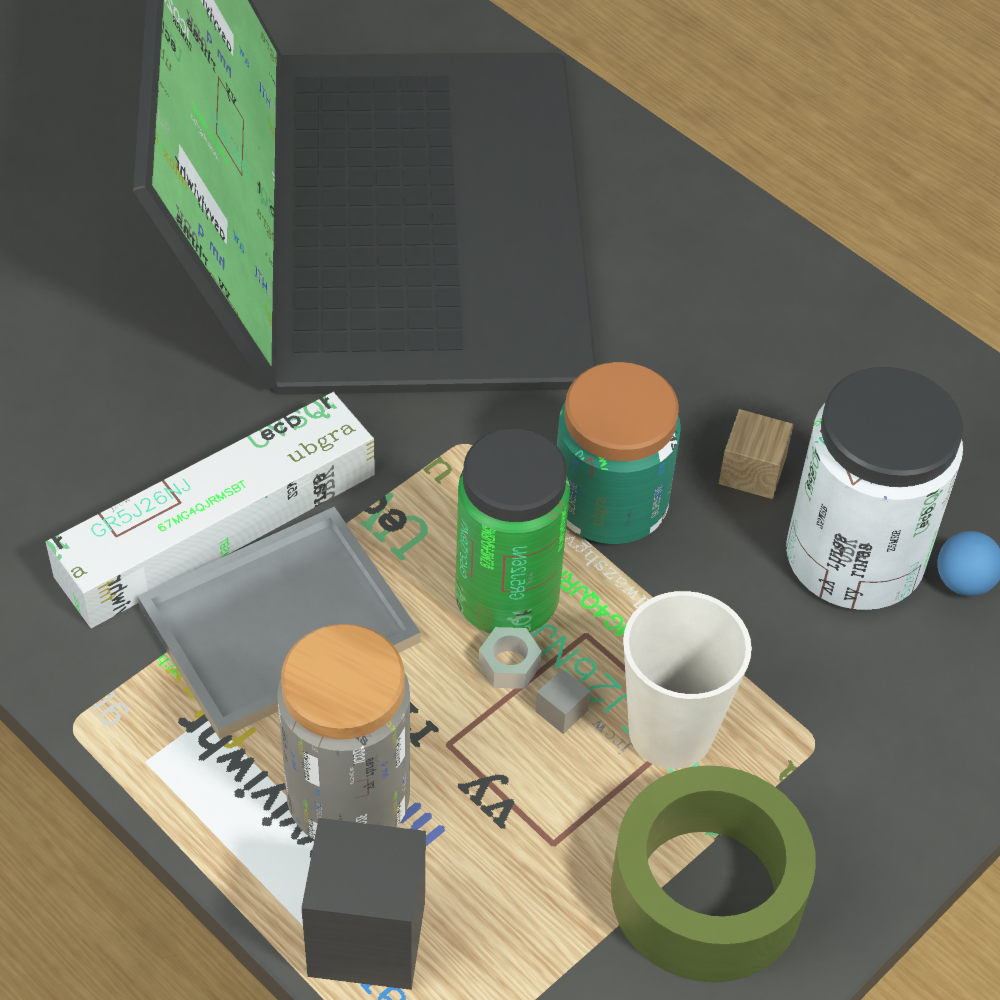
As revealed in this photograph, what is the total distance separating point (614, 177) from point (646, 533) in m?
0.320

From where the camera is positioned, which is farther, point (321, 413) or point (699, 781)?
point (321, 413)

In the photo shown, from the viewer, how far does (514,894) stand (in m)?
1.213

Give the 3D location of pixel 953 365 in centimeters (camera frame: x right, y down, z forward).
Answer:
(30.3, -9.0, 145.7)

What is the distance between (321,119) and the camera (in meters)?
1.561

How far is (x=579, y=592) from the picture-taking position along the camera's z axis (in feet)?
4.386

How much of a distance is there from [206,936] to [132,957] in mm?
73

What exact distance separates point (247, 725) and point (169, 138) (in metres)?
0.359

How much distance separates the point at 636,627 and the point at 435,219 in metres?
0.408

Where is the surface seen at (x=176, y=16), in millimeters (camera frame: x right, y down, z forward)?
(-206, -308, 1388)

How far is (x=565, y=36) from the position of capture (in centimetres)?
290.4

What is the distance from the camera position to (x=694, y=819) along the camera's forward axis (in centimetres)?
122.8

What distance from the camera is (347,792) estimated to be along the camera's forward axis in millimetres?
1170

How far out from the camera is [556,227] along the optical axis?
1.505 meters

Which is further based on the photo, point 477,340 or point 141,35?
point 141,35

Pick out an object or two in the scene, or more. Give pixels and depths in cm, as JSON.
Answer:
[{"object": "tray", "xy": [266, 612], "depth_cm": 131.7}]

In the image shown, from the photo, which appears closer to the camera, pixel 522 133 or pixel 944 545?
pixel 944 545

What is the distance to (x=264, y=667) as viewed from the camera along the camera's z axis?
1294mm
